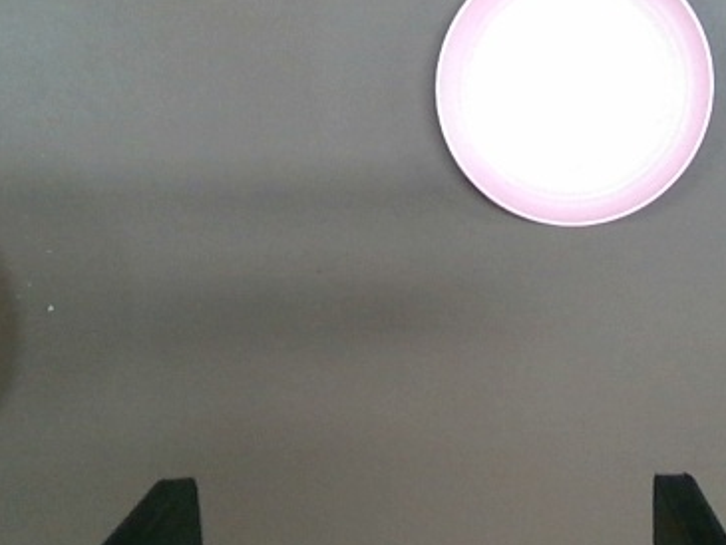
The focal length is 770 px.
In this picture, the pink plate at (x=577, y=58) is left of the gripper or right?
Right.
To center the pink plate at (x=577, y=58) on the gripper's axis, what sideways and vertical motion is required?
Right by 88 millimeters and up by 123 millimeters.
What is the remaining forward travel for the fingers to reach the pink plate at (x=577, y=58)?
416 millimeters.
